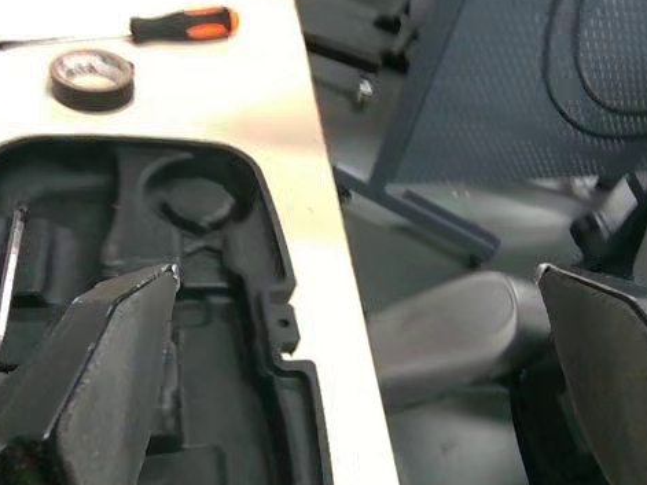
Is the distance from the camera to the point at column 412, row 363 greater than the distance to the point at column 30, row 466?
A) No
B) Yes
B
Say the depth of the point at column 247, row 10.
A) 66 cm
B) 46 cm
B
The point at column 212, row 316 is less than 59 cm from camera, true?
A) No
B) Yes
B
